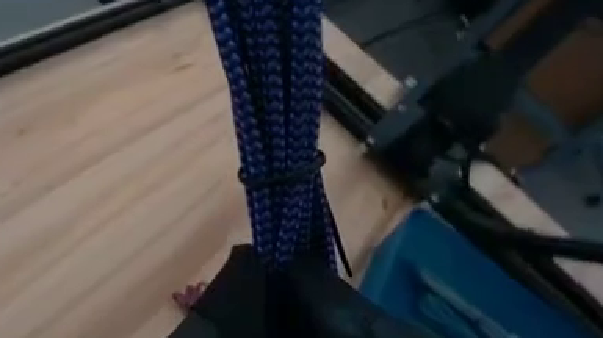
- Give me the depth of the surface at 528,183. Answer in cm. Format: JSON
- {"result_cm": 258.5}
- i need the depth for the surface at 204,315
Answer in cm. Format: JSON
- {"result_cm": 7.2}
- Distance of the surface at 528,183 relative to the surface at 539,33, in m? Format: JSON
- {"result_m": 2.183}
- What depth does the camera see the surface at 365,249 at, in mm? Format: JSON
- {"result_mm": 597}
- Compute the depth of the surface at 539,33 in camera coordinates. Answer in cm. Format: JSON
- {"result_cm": 57.5}
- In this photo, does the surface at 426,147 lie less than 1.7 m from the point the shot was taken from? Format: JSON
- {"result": true}
